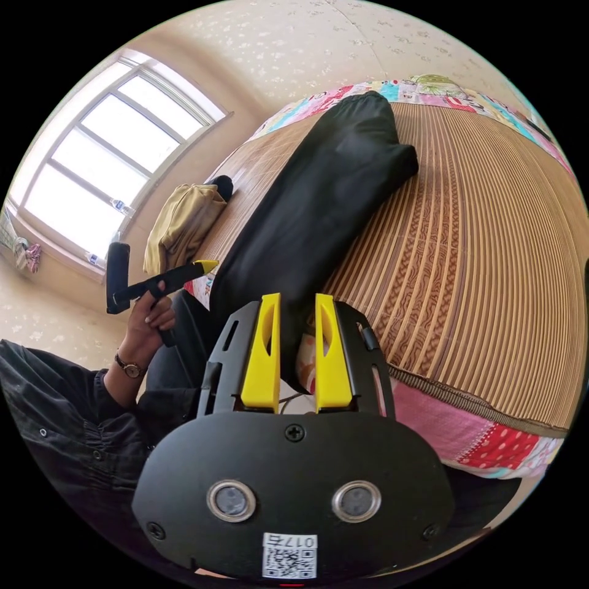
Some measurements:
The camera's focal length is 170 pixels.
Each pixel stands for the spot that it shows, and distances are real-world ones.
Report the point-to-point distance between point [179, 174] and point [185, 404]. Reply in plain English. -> The distance is about 1.665 m.
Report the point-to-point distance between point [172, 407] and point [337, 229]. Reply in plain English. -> The distance is about 0.451 m.
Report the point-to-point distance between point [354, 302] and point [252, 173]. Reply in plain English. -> The distance is about 0.572 m.
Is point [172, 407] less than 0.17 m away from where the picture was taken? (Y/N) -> N
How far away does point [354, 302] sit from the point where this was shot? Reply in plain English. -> 0.183 m from the camera.
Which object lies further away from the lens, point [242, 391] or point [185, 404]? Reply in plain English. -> My answer is point [185, 404].
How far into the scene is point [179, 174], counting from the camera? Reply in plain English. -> It's roughly 1.026 m from the lens.
